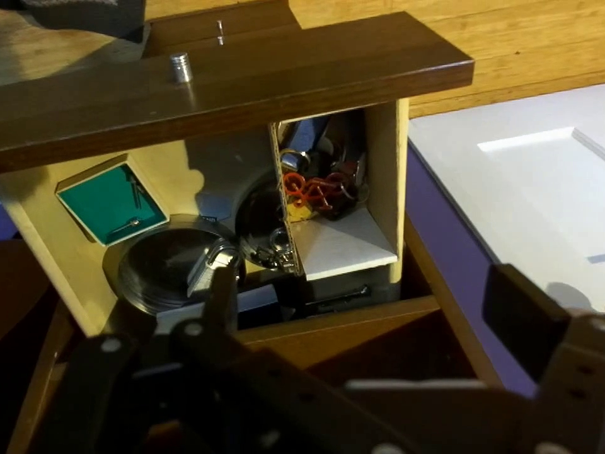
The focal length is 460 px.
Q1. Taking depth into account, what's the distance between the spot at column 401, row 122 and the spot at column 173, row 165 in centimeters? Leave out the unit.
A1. 19.9

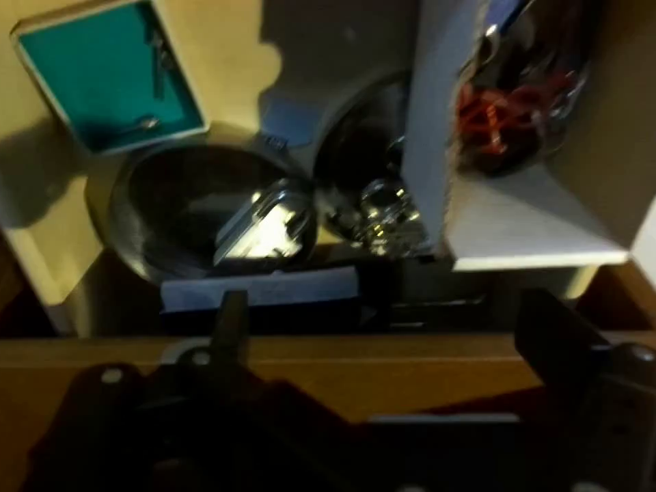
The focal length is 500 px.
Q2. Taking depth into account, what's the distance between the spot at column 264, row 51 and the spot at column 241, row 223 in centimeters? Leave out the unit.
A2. 10.9

